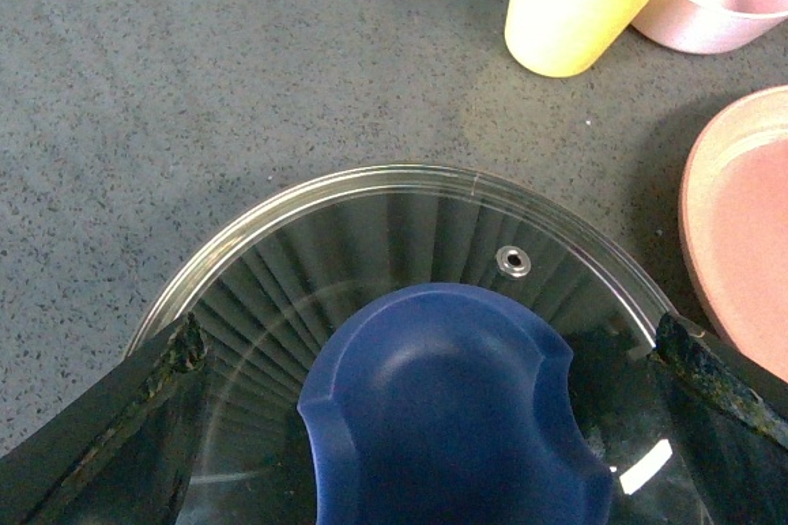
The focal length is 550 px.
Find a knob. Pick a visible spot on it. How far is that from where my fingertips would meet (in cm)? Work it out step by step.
Where the fingertips would meet: pixel (418, 321), depth ≈ 10.2 cm
Knob: pixel (453, 416), depth ≈ 10.4 cm
Ahead = object depth − fingertip depth = 10.4 − 10.2 = 0.2 cm
Right of the fingertips ≈ 0.7 cm
Down from the fingertips ≈ 1.9 cm
Straight-line distance = √(ahead² + right² + down²) = √(0.2² + 0.7² + 1.9²) = 2.0 cm
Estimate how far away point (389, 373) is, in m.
0.106
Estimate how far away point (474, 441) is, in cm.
10.2
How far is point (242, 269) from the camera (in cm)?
17.0
